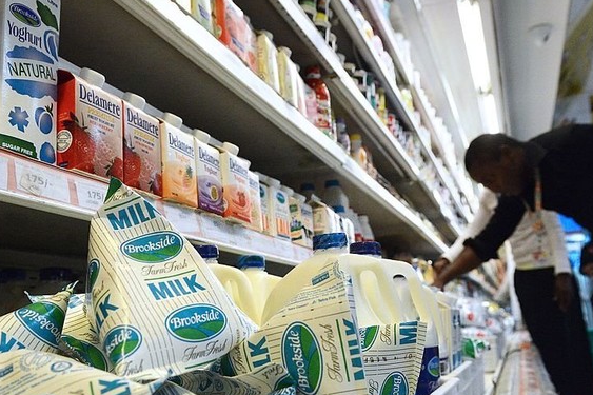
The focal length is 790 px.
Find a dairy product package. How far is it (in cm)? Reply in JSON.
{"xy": [155, 293], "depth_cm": 64.8}
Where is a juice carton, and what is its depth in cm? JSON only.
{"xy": [89, 125], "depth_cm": 90.4}
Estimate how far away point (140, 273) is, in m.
0.66
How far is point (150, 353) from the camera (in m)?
0.61
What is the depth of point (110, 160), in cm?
92.6
